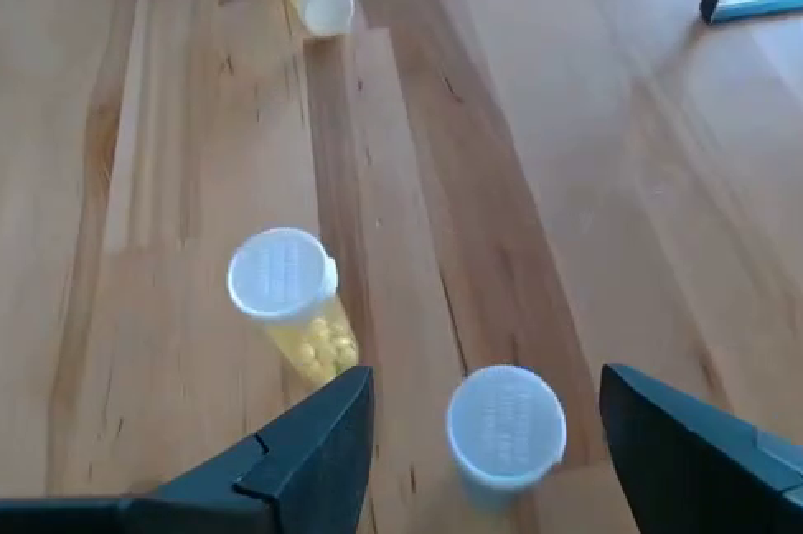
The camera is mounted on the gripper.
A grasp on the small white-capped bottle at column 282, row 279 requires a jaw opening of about 2.3cm.
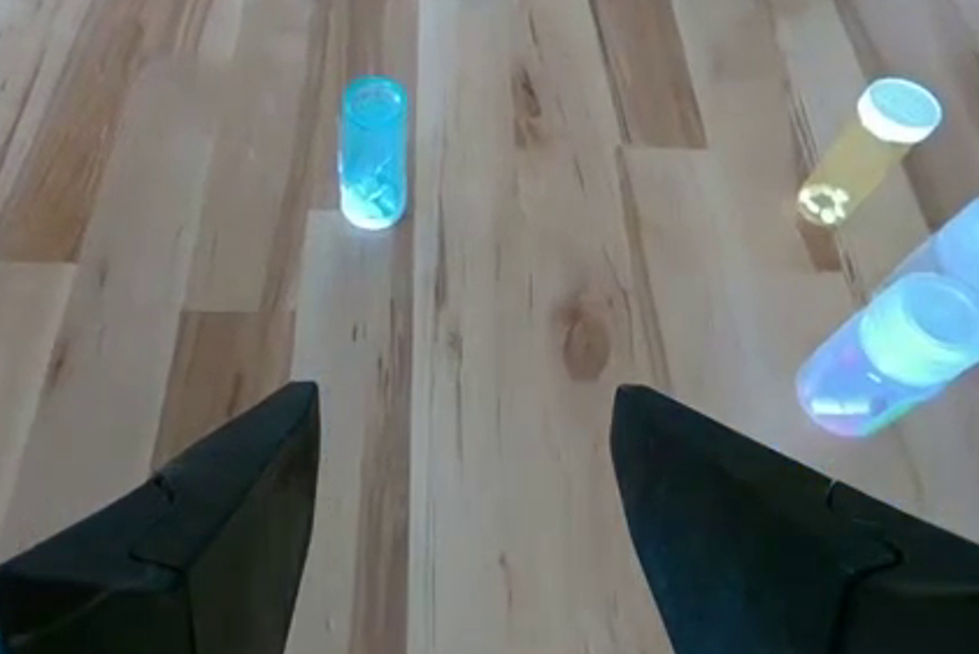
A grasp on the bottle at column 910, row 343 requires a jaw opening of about 3.2cm.
